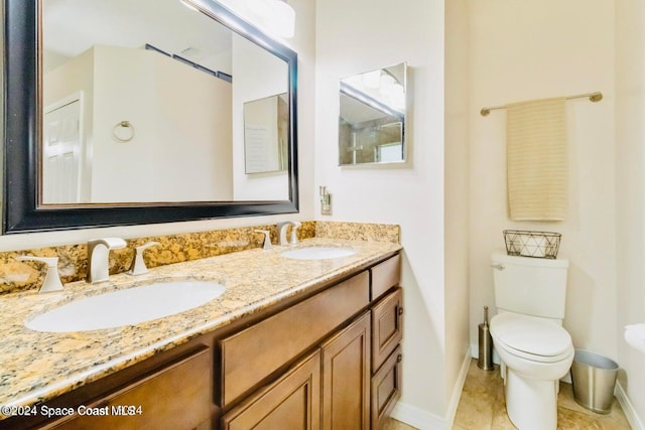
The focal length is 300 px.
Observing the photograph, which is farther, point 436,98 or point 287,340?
point 436,98

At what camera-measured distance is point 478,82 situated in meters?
2.09

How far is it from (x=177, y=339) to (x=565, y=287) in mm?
2116

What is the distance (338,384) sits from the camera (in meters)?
1.00

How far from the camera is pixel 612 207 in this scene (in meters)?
1.73

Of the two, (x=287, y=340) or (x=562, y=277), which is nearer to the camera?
(x=287, y=340)

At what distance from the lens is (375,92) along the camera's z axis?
160 cm

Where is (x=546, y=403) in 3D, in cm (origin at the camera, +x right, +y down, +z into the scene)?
(107, 90, 142)

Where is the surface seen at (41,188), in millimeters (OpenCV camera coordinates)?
(-745, -70, 791)

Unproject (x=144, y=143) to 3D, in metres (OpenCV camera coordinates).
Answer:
(-0.62, -0.25, 1.04)

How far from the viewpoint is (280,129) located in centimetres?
161

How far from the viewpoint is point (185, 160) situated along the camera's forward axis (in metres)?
1.17

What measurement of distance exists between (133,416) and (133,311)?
1.43ft

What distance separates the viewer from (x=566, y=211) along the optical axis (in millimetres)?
1827

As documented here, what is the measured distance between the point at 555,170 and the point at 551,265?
58cm

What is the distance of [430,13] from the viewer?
1.45m

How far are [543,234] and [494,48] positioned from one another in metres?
1.29

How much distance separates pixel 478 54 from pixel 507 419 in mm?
2253

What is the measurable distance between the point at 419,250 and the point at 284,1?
4.95 ft

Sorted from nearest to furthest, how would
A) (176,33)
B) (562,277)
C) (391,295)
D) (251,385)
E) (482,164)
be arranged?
1. (251,385)
2. (176,33)
3. (391,295)
4. (562,277)
5. (482,164)

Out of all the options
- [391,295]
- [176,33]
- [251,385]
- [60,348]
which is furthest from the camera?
[391,295]

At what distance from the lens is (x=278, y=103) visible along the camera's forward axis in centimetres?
160

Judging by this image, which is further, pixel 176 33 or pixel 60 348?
pixel 176 33
